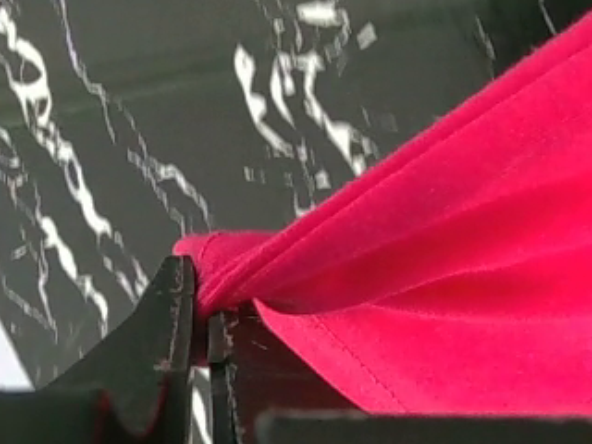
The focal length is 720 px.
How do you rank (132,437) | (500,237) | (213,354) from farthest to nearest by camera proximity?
1. (500,237)
2. (213,354)
3. (132,437)

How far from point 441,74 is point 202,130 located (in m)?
0.089

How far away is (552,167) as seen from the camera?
0.159m

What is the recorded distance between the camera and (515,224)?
0.167 metres

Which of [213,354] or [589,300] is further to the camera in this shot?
[589,300]

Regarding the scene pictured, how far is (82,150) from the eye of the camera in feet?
0.938

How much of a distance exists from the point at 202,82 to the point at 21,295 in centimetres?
17.1

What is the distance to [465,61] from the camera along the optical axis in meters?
0.188

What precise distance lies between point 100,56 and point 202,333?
18.6 centimetres

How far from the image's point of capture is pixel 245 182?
0.242 m

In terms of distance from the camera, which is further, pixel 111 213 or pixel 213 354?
pixel 111 213

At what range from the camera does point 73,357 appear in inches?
13.22

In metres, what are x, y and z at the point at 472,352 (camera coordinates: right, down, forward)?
(0.044, 0.033, 0.192)

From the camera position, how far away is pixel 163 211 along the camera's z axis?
0.885 ft

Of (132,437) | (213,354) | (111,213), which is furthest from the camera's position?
(111,213)

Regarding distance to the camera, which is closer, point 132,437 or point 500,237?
point 132,437

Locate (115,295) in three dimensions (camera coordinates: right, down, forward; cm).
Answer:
(-7.7, 3.1, 30.2)

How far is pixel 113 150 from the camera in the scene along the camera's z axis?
0.904 feet

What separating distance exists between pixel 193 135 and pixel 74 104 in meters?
0.064

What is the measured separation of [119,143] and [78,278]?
2.96 inches

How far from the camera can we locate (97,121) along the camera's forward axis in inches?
10.87

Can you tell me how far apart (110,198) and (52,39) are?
0.222 ft

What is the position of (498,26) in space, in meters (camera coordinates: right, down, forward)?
(0.049, -0.048, 0.181)
